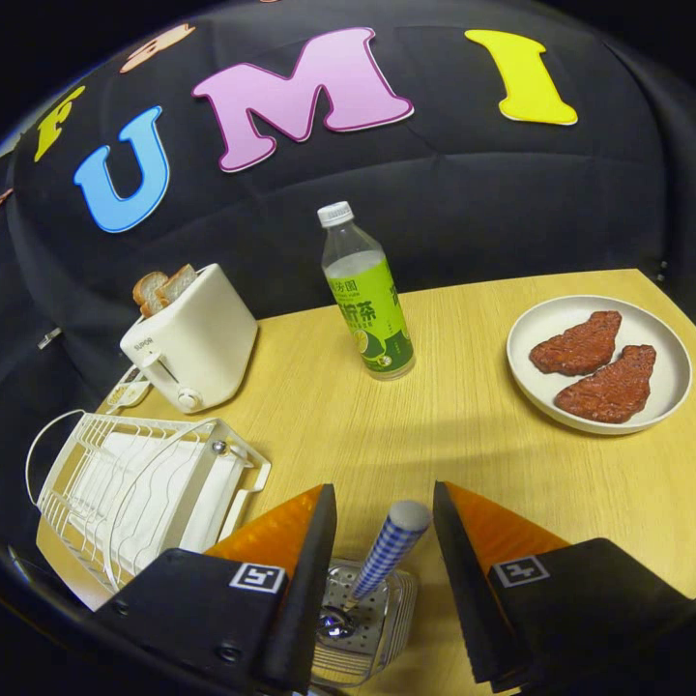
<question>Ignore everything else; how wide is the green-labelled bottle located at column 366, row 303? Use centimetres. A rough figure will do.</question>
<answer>6 centimetres.</answer>
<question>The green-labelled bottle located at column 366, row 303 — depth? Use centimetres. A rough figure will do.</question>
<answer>28 centimetres.</answer>
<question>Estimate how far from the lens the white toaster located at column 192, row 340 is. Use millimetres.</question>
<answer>336 millimetres.</answer>
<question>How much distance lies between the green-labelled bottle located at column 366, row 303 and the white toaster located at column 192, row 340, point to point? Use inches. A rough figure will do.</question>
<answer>9 inches.</answer>
